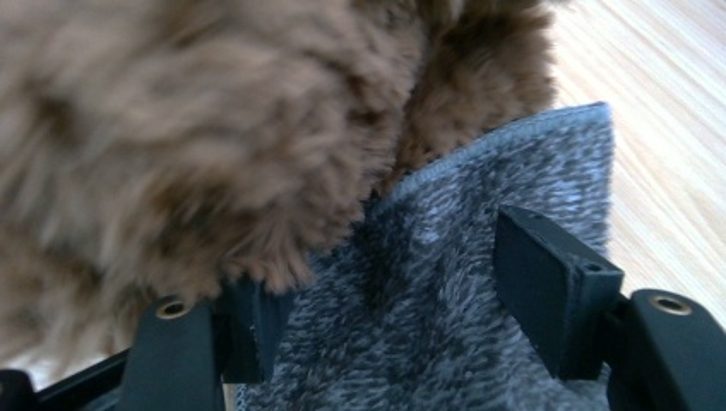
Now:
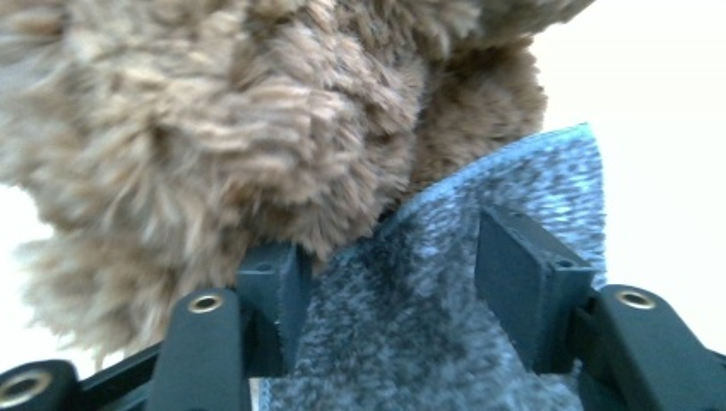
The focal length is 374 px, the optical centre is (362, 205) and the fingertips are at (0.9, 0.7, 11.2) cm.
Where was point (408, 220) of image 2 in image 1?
[405, 201]
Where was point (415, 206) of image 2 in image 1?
[413, 185]
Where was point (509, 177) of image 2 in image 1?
[518, 158]
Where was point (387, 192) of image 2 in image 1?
[377, 172]
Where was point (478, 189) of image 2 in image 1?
[482, 169]
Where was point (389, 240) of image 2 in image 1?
[382, 220]
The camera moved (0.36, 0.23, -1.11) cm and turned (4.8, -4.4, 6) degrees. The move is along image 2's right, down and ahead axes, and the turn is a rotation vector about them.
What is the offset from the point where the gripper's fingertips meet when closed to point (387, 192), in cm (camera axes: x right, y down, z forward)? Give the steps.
Same point in image 1: (377, 172)
Lens distortion: small
With the camera's turn undone = (377, 172) rotated by (-4.8, 4.4, -6) degrees = (404, 200)
Parallax in x = 404 - 387 = 17 px
Pixels from centre = 404 - 362 = 42 px
Depth = (focal length × move right - pixels from centre × move ahead) / parallax = (374 × 0.36 - 42 × (-1.11)) / 17 = (134.64 - (-46.62)) / 17 = 181.26 / 17 = 10.7 cm
Right of the camera = (x - centre x) × depth / focal length = (387 - 362) × 10.7 / 374 = 0.7 cm
Down from the camera = (y - centre y) × depth / focal length = (192 - 205) × 10.7 / 374 = -0.4 cm
Offset = (right, down, depth) - fingertips = (0.7, -0.4, 10.7) - (0.9, 0.7, 11.2) = (-0.2, -1.1, -0.5) cm
Would the fingertips close on that exact spot? maybe
